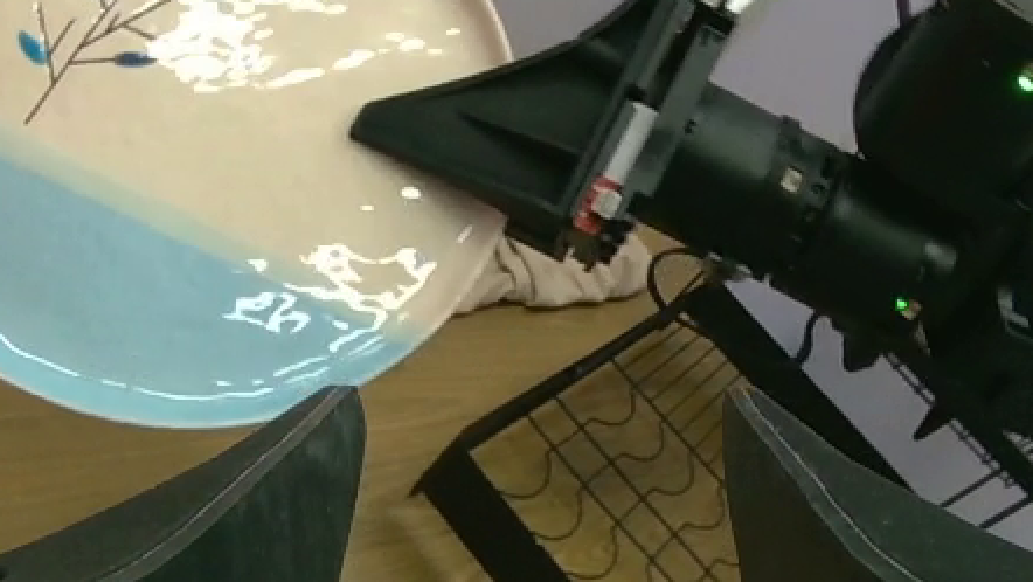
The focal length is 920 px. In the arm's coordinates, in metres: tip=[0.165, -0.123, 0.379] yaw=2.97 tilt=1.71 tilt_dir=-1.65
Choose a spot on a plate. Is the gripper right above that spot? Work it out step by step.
Plate: at (118, 50)
Spot straight below the gripper: below the image
Offset right in the image: about -0.107 m
Offset up in the image: about 0.174 m
Image right, in the arm's axes = (cos(yaw), sin(yaw)) = (cos(2.97), sin(2.97)) = (-0.985, 0.171)
Image up, in the arm's axes = (-sin(yaw), cos(yaw)) = (-0.171, -0.985)
Move = offset right * image right + offset up * image up = -0.107 * (-0.985, 0.171) + 0.174 * (-0.171, -0.985) = (0.076, -0.190) m
Goal = tip + move = (0.165, -0.123) + (0.076, -0.190) = (0.241, -0.313) m
Distance to move = sqrt(0.076^2 + (-0.190)^2) = 0.205 m
Lined up (within 0.02 m)? 0.205 >= 0.02, so no
